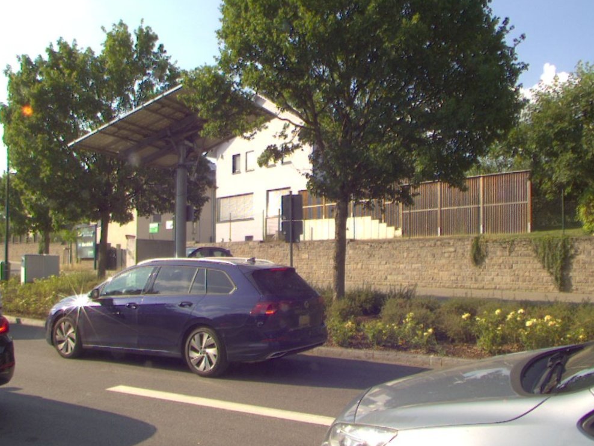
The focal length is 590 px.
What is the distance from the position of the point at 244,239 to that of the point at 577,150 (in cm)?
2552

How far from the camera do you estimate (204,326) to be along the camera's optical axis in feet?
25.1

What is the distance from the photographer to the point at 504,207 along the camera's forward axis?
83.8ft

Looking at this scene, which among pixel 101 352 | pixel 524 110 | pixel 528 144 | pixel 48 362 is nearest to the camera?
pixel 48 362

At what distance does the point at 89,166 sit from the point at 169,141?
14.0ft

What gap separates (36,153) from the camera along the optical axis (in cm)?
1714

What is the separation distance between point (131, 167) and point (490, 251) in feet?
46.1

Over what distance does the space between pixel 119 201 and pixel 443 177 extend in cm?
1070

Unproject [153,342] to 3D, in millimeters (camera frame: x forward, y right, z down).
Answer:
(7704, -1917, 1532)

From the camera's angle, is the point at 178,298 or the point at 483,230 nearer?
the point at 178,298

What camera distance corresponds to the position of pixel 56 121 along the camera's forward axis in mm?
16441

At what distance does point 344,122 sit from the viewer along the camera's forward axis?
12.0 m

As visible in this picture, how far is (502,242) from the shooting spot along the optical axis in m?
23.1

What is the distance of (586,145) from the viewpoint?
1989cm

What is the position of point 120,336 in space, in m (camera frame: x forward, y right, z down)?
(8.04, -2.46, 1.52)

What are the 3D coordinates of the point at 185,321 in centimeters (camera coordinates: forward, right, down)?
(753, -144, 122)

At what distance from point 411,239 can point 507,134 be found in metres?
16.9

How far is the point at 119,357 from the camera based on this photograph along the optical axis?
8720mm

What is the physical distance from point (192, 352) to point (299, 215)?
7289mm

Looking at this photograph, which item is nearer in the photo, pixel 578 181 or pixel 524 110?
pixel 524 110

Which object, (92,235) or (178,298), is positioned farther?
(92,235)

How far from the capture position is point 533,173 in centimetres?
2303

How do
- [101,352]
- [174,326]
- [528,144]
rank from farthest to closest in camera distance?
[528,144] > [101,352] > [174,326]
